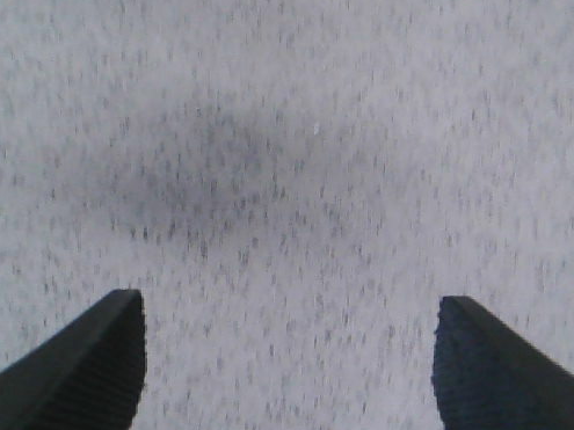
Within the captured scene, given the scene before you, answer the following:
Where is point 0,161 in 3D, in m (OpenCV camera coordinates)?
(-0.135, -0.025, 0.272)

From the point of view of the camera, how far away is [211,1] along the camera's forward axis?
30.1 centimetres

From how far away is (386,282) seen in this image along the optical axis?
0.277 metres

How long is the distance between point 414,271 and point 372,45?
0.123 metres

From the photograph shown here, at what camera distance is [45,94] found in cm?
28.1

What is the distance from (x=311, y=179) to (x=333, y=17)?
0.092 metres

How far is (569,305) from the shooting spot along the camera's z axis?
284mm

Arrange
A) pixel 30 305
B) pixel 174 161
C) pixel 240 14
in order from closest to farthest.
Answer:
pixel 30 305
pixel 174 161
pixel 240 14

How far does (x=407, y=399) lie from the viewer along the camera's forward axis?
0.266 m

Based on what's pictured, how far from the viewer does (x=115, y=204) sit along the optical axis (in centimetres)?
27.2

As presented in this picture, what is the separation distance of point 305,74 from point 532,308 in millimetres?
163

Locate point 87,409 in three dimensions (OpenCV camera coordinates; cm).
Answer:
(-3.0, 2.9, 8.9)

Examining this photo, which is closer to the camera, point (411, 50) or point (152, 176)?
point (152, 176)

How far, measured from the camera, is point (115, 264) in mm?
266

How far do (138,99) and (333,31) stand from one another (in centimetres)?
10.9

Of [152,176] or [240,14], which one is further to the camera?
[240,14]

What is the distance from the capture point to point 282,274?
273 mm

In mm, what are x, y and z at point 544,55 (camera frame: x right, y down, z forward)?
(143, -89, 315)

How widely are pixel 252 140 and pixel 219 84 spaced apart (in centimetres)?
3.5

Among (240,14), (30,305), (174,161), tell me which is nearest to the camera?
(30,305)

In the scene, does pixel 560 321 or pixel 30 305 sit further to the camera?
pixel 560 321

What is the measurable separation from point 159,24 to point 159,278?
5.18 inches

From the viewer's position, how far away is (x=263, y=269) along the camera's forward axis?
27.2 centimetres
